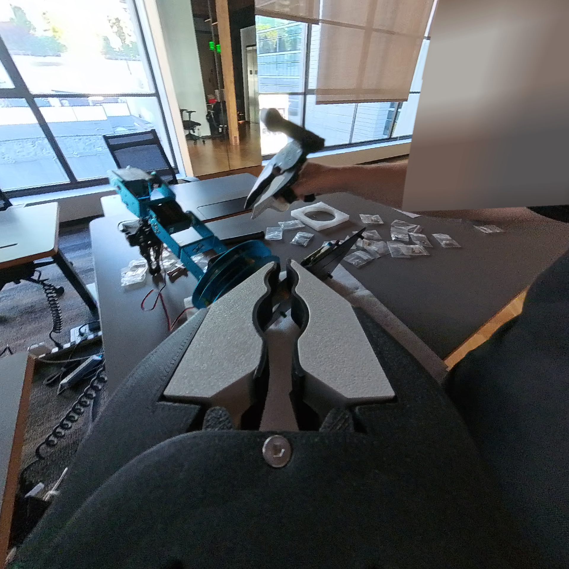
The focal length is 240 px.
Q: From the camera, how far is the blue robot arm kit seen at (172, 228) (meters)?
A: 0.332
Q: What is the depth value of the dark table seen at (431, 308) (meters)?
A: 0.416
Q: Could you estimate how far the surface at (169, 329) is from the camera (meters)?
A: 0.370
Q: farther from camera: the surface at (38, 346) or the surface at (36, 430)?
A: surface at (38, 346)
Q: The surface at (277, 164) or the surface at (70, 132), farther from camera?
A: surface at (70, 132)
